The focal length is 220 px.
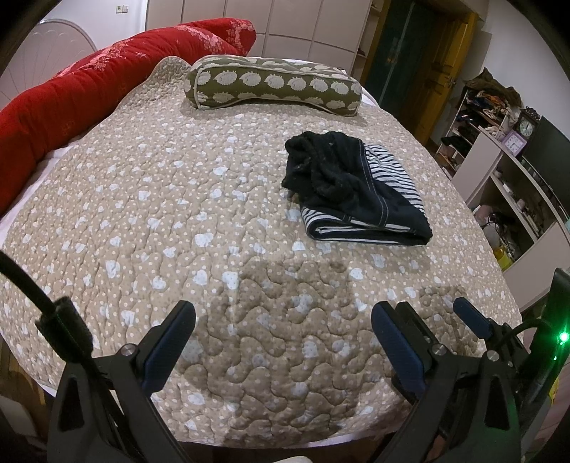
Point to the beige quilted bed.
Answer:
(177, 213)

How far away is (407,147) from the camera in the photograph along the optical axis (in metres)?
0.40

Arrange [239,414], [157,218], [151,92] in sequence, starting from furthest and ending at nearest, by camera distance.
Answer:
[151,92] → [157,218] → [239,414]

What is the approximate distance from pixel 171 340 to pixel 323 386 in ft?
0.37

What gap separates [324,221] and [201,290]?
124 mm

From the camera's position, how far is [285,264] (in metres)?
0.19

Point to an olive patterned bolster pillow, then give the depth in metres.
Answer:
(271,85), 0.370 metres

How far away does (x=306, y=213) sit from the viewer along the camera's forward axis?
0.21 m

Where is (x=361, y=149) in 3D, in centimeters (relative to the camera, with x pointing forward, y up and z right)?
(23.0, 10.6, 9.2)

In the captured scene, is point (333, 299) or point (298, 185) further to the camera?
point (298, 185)

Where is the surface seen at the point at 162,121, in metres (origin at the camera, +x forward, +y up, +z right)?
(0.334, 0.229, -0.234)

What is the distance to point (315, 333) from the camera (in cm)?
15.4

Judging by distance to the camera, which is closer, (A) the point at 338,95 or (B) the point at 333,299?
(B) the point at 333,299

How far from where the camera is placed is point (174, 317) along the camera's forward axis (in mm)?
94

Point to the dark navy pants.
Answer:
[356,189]

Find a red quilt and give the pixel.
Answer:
(71,92)

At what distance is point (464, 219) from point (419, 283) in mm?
216

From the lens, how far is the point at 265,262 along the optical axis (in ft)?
0.60

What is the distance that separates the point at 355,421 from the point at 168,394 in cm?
14.1

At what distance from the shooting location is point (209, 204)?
211mm

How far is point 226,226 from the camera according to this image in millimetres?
198
